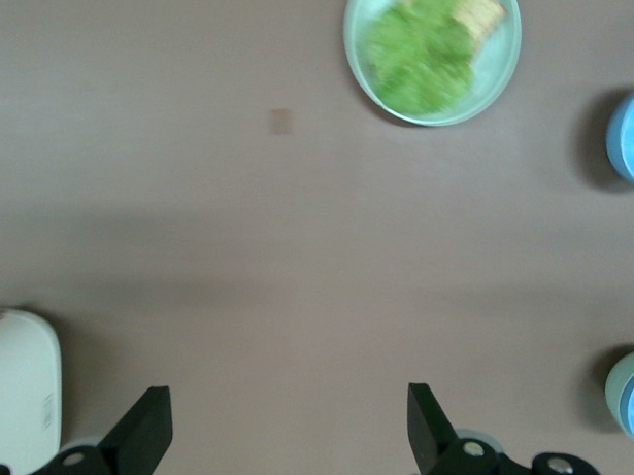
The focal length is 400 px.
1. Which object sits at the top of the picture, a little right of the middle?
It is a plate with leafy green lettuce on it.
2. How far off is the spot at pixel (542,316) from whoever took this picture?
54.4 cm
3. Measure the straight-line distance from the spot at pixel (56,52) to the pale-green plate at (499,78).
51.4 cm
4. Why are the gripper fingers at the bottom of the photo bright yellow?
They aren't yellow; the gripper fingers are black.
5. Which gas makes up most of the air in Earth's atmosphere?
Nitrogen
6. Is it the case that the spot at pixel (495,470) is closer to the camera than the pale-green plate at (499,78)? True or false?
True
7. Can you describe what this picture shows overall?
A plain greyish-beige surface is seen from above, with a few items around its edges. There is a pale green plate holding leafy greens and something bread-like, rounded blue and green items on the right, and a white rounded object on the left. Two dark gripper fingers reach in from the bottom.
